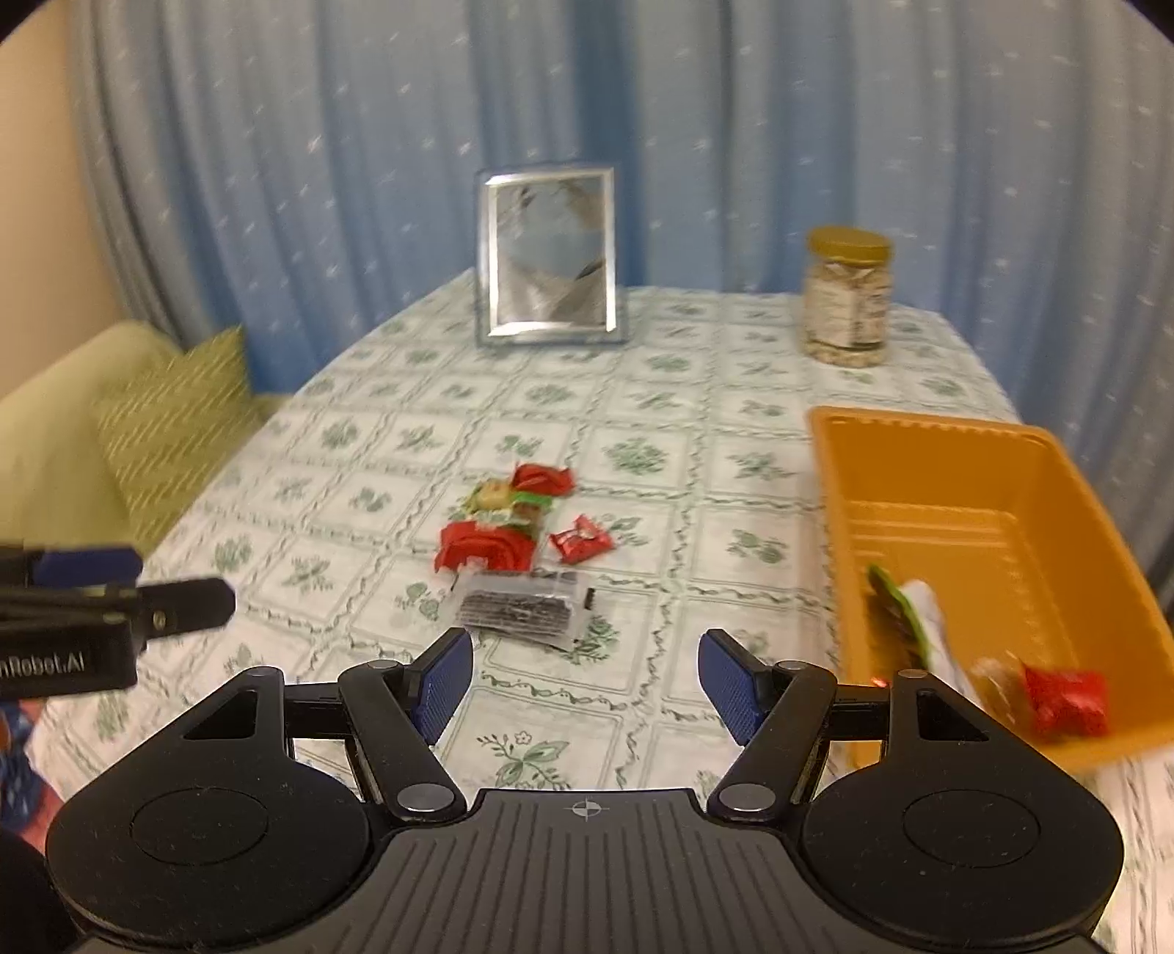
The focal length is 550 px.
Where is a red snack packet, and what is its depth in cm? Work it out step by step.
Pixel: (536, 478)
Edges: (514, 475), (575, 485)
Span in the image = sqrt((575 - 514)^2 + (485 - 475)^2) = 62 px
Physical span ≈ 4.6 cm
Distance from the camera = focal length * physical span / span in the image = 550 * 4.6 / 62 = 40.8 cm
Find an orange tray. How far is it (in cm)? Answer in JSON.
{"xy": [984, 511], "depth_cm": 34.0}
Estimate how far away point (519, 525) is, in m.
0.369
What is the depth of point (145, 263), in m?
0.934
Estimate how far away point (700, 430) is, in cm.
45.2
